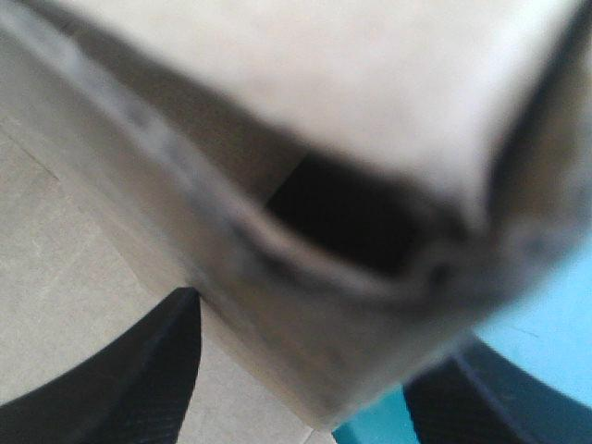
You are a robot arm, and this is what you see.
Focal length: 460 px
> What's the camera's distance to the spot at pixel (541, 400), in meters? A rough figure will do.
0.07 meters
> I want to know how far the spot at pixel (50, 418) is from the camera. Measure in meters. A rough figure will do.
0.06 meters
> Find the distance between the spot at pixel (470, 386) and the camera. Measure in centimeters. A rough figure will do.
8 centimeters
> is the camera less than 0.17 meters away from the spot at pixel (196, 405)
no
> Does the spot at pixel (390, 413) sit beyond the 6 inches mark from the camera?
yes
